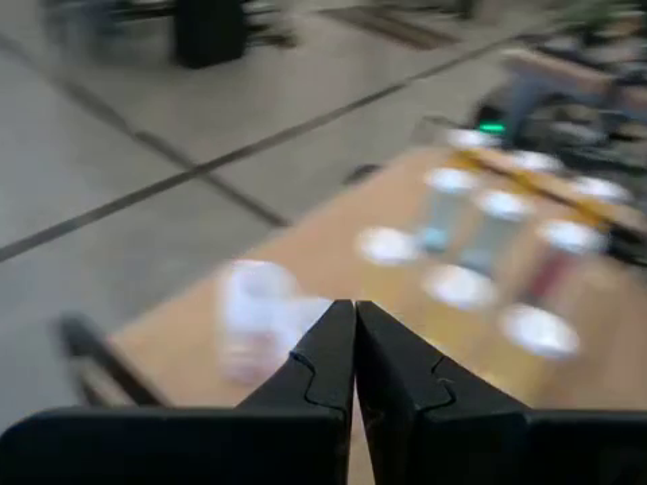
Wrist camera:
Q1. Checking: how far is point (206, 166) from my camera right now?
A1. 219 centimeters

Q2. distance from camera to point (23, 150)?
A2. 207 centimeters

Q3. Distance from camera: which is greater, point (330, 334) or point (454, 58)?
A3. Point (454, 58)

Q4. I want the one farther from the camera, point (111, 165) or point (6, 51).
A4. Point (6, 51)

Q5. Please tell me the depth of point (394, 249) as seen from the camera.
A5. 24 centimeters

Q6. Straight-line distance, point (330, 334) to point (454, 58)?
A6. 460 centimeters

